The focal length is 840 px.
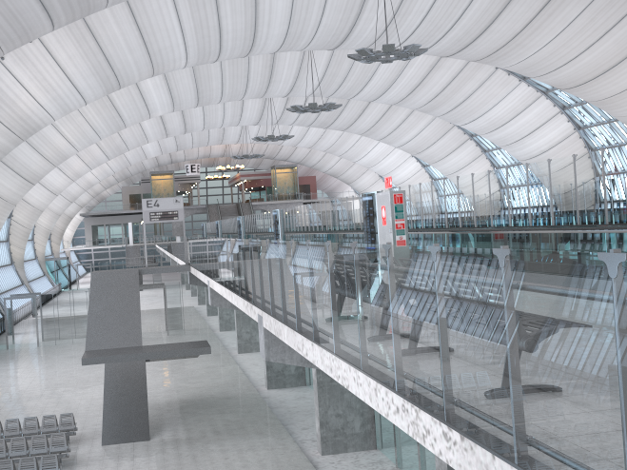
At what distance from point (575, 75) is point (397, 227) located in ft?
127

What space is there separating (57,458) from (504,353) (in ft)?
63.3

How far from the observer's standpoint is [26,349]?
48.9 m

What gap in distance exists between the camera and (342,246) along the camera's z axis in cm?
735

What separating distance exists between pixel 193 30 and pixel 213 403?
22.0 meters

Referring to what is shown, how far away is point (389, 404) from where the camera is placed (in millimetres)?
6274

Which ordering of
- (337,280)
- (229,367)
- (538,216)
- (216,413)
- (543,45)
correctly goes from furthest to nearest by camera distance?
(543,45) → (229,367) → (216,413) → (538,216) → (337,280)

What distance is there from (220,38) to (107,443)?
26529 millimetres

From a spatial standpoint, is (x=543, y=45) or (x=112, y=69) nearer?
(x=112, y=69)

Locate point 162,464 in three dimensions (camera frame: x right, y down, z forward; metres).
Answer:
(-4.08, 6.19, 22.84)

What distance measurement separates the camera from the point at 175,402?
102ft

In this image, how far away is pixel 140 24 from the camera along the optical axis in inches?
1665

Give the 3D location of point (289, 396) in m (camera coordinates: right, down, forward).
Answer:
(-0.89, 5.96, 31.41)

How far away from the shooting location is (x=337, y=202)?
113ft

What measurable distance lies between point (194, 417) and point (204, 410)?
970 millimetres

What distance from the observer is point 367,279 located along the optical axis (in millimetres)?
6583

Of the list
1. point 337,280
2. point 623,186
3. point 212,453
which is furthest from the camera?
point 212,453

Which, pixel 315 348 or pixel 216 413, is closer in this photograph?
pixel 315 348

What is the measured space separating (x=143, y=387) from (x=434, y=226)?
11.8 meters

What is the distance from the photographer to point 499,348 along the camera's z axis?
4227 mm

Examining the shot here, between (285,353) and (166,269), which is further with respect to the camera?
(166,269)

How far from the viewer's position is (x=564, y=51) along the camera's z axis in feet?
164

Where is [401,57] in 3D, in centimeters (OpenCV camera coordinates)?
(436, -884, 4189)
